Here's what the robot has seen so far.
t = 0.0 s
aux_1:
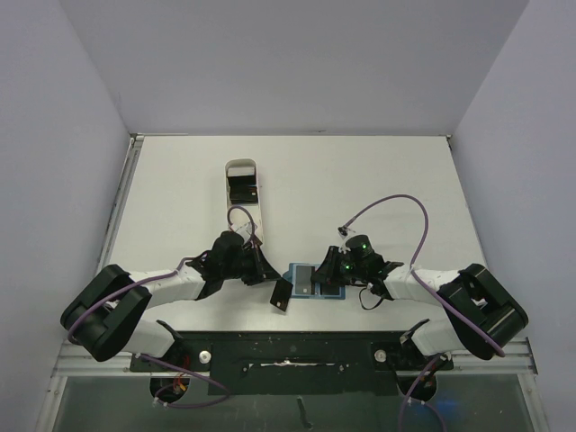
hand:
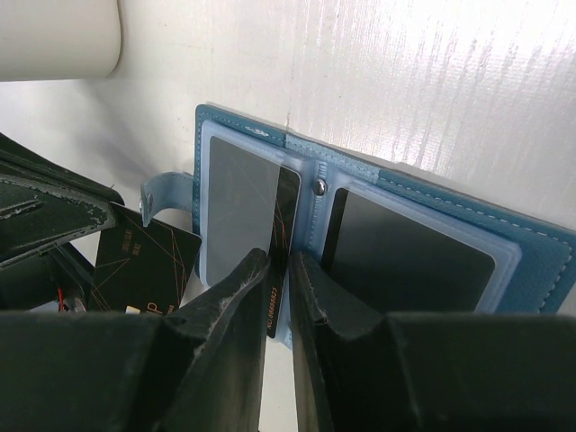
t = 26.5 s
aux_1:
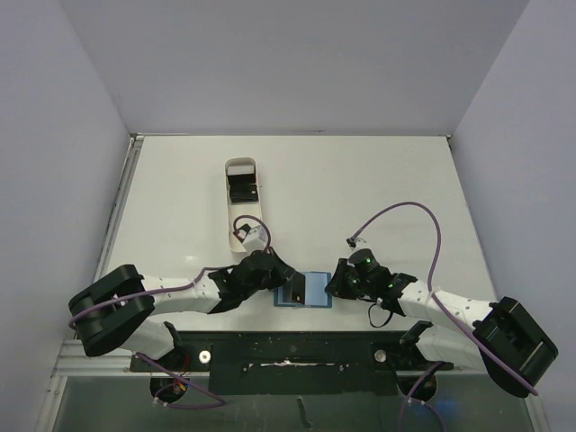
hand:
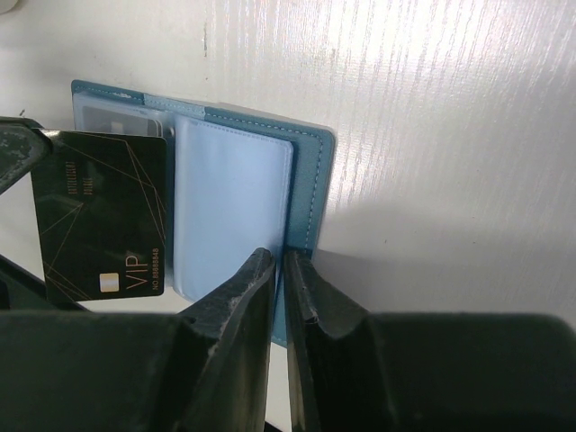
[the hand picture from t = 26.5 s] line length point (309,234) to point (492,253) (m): 0.067
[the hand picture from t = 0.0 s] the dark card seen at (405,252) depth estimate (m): 0.116
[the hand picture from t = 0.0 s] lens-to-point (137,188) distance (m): 0.247
